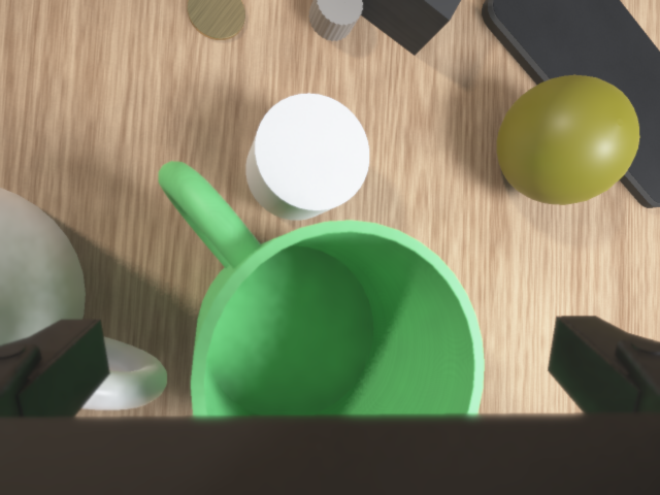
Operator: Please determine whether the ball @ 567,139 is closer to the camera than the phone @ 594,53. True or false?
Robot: True
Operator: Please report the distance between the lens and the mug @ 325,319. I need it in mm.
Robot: 192 millimeters
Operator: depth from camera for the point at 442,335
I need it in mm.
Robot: 140 millimeters
